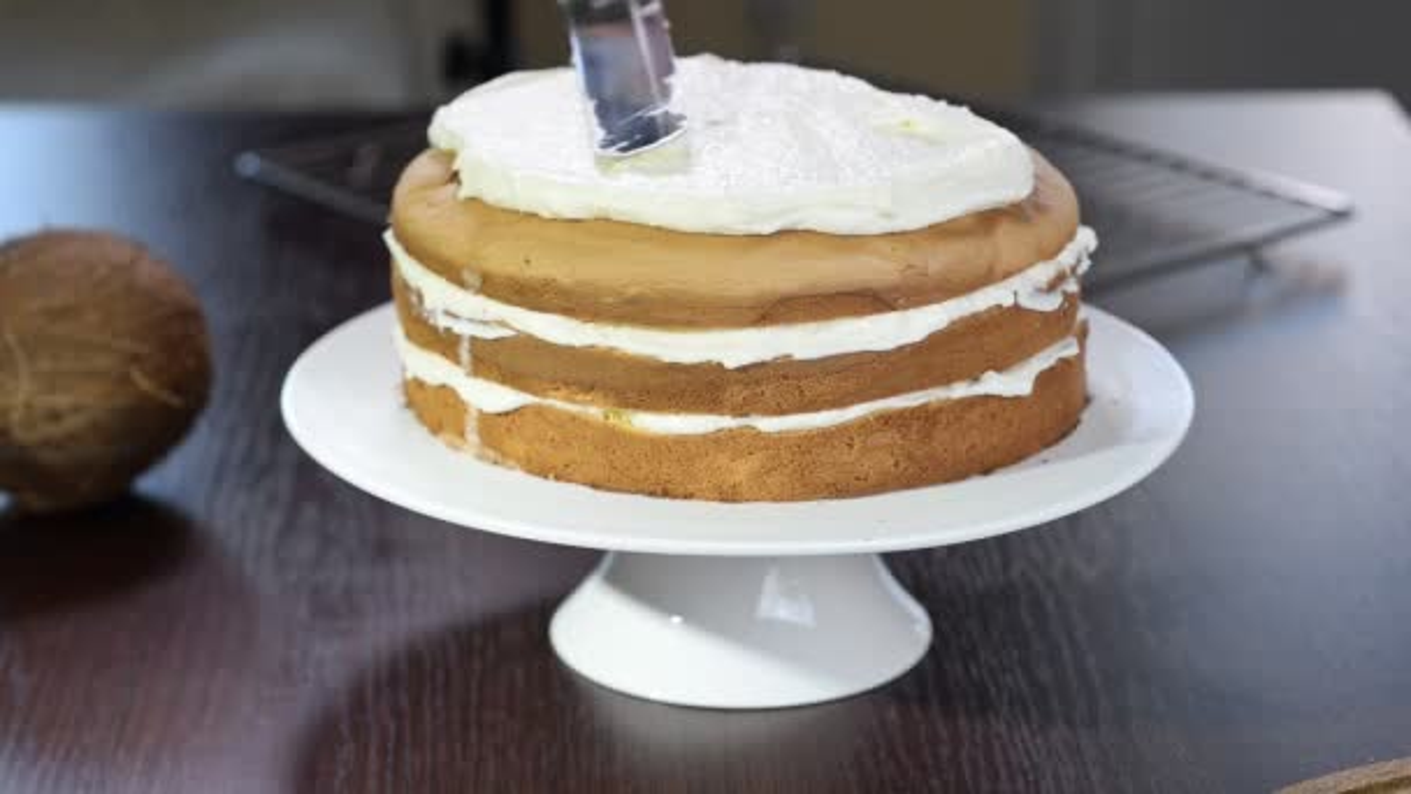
[request] closer one? the wire cooling rack at [1101, 172] / point [859, 251]
Answer in a sentence.
[reply] Comparing the wire cooling rack at [1101, 172] and point [859, 251], the smaller distance from the camera belongs to point [859, 251].
[request] Is the camera more than 200 centimeters away from the white cake stand at [736, 558]?
[reply] nope
[request] is the camera less than 38 centimeters away from the layer cake at [741, 286]
[reply] nope
[request] what depth is point [200, 549] at
Answer in a sentence.
[reply] Point [200, 549] has a depth from the camera of 111.0 centimeters.
[request] So how far is the layer cake at [741, 286] from the white cake stand at [736, 558]? Answer in a sentence.
[reply] The Euclidean distance from the layer cake at [741, 286] to the white cake stand at [736, 558] measures 10.6 centimeters.
